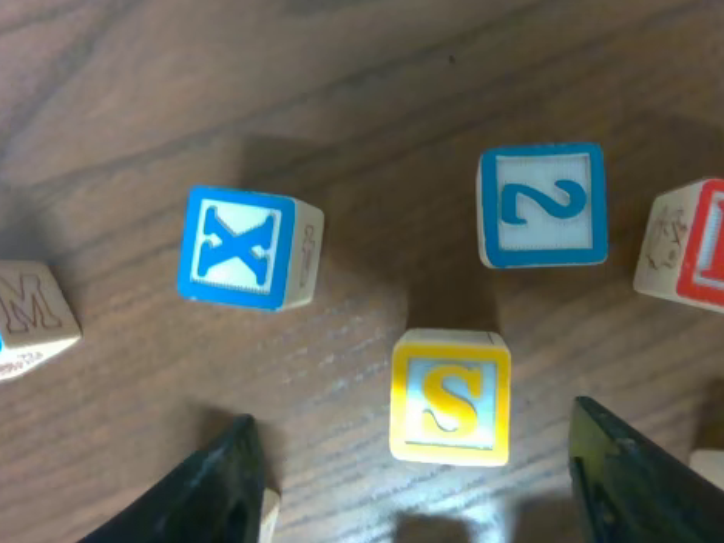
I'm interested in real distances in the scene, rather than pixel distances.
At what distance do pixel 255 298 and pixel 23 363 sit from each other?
92 mm

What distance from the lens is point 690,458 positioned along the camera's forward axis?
13.9 cm

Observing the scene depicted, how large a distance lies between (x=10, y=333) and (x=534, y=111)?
170 mm

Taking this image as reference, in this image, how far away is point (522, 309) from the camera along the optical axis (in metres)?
0.15

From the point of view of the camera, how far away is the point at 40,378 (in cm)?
18.2

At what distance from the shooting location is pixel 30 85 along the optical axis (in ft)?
0.60

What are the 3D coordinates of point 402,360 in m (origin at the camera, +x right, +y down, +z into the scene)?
(0.010, 0.022, 0.127)

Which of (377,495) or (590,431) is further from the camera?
(377,495)

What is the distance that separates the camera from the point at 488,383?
0.401 feet

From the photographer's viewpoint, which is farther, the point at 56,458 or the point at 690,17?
the point at 56,458

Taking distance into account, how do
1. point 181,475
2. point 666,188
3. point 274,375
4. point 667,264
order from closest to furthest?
point 181,475
point 667,264
point 666,188
point 274,375

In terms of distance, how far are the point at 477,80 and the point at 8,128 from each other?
0.16 metres

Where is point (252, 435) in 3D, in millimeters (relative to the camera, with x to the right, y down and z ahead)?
(-20, 31, 95)

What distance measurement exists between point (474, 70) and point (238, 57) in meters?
0.08

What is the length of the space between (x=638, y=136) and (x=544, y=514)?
11.9 centimetres

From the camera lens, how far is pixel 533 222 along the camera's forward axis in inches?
4.75

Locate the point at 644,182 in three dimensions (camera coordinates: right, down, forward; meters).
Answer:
(0.085, -0.027, 0.144)

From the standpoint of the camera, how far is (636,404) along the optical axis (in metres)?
0.14

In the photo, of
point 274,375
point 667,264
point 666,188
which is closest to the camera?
point 667,264

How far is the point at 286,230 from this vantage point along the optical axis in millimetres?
133

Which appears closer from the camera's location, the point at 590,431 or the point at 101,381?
the point at 590,431

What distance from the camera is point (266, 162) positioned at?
167 mm

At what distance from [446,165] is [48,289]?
13.8 cm
